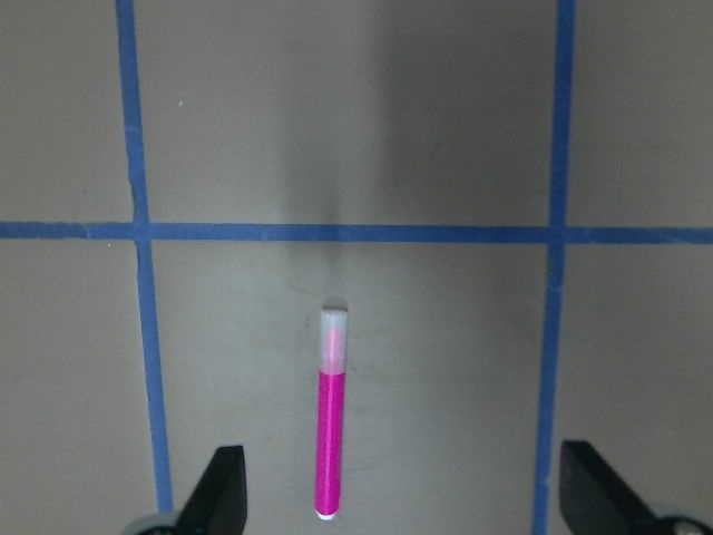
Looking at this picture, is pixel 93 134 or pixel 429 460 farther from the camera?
pixel 429 460

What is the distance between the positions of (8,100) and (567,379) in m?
0.36

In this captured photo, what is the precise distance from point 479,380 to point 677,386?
0.406ft

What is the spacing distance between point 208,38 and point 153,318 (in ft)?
0.54

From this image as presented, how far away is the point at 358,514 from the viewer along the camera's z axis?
0.34 m

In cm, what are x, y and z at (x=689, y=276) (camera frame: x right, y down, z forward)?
(19.6, 0.4, 30.7)

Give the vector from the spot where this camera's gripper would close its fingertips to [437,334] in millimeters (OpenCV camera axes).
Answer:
(35, -18, 153)

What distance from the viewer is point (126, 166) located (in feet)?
0.96

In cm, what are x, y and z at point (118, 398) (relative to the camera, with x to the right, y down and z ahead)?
(-15.0, 8.0, 32.1)

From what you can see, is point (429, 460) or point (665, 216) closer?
point (665, 216)

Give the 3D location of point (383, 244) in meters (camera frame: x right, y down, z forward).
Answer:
(0.014, -0.015, 0.302)

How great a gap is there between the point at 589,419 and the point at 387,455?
5.10 inches

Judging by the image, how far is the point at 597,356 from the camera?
1.038ft

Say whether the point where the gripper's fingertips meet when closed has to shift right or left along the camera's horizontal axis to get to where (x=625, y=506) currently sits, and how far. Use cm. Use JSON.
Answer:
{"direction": "right", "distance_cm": 4.5}

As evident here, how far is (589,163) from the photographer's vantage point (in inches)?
11.56

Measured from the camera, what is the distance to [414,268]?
30.5 centimetres

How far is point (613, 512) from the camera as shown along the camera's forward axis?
4.50 inches

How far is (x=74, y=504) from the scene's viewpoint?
1.100 ft

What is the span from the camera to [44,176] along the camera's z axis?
29.4 cm

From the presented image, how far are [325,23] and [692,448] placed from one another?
342mm

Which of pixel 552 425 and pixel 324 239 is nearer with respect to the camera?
pixel 324 239

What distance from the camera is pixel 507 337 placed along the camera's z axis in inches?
12.34

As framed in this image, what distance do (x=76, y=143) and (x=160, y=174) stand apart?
49 mm

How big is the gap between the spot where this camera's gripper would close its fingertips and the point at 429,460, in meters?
0.18

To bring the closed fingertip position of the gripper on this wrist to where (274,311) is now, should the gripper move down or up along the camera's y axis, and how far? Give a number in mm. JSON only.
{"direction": "up", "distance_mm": 32}
